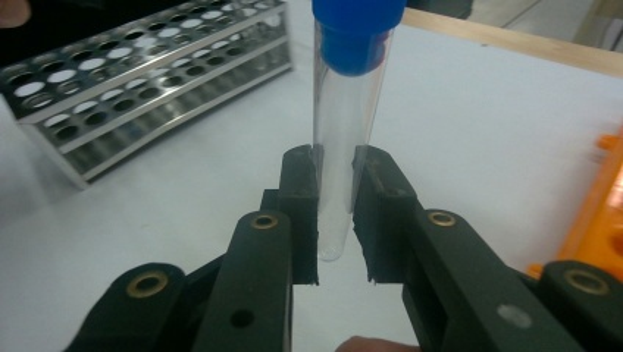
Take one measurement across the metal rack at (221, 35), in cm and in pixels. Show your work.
Physical span ≈ 23.5 cm
Opposite edges: (29, 133), (287, 40)
Span in the image = √((287 - 29)² + (133 - 40)²) = 274 px
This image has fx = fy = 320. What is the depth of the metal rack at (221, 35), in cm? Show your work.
Distance = focal length × physical span / span in the image = 320 × 23.5 / 274 = 27.4 cm
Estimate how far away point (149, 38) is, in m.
0.28
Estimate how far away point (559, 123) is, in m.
0.26
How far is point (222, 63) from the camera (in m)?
0.30
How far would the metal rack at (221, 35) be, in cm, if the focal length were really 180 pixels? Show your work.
Distance = focal length × physical span / span in the image = 180 × 23.5 / 274 = 15.4 cm
